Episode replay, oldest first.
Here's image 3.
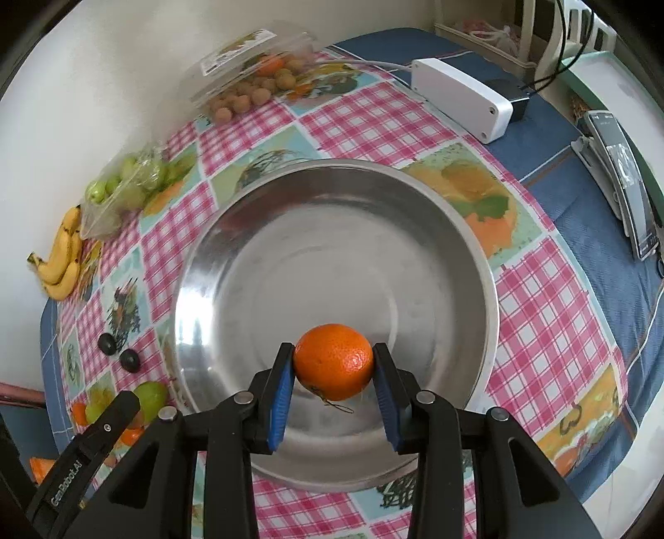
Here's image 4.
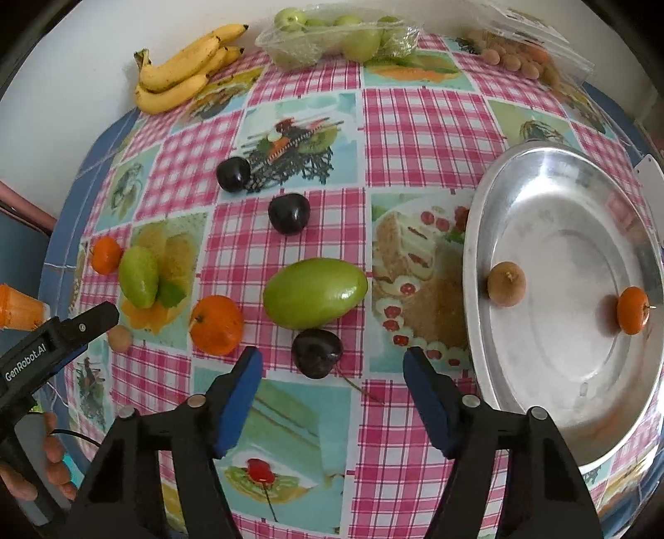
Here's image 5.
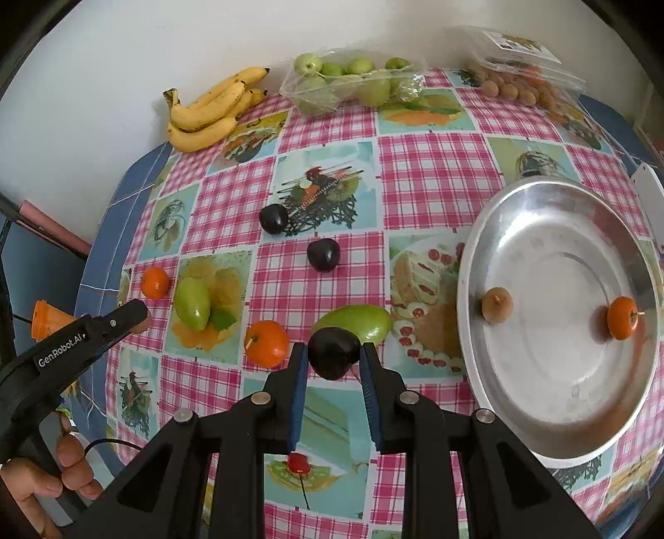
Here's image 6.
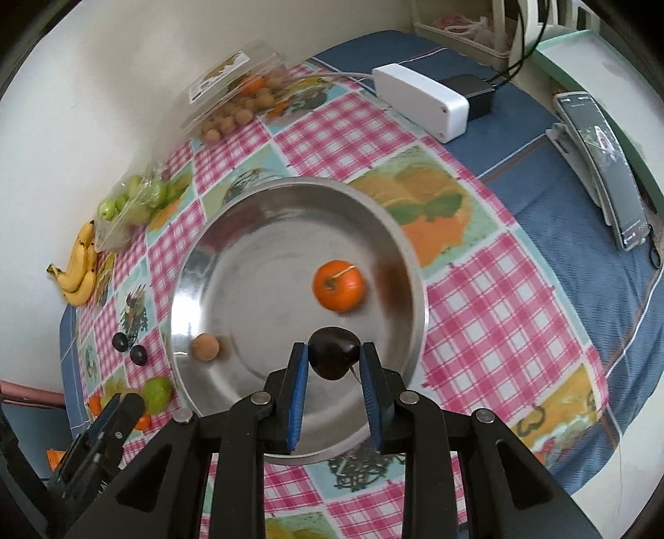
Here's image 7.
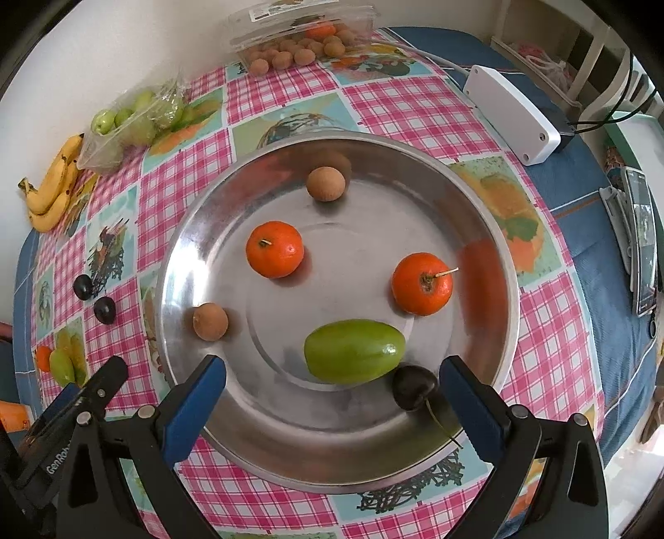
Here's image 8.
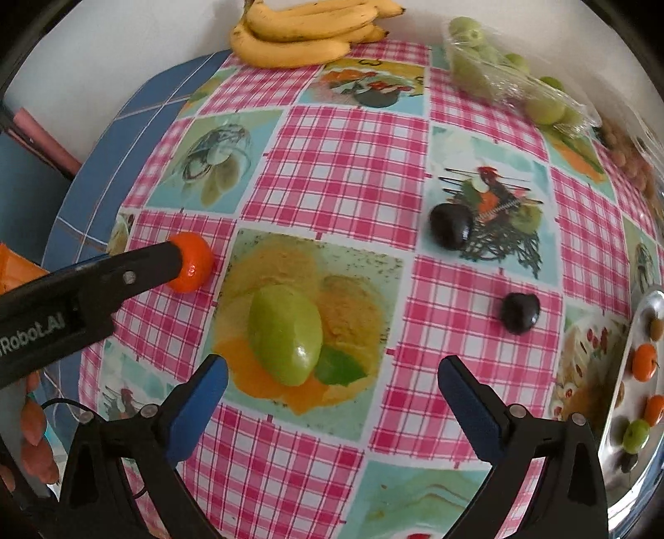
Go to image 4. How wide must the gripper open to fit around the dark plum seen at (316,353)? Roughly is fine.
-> 1 inch
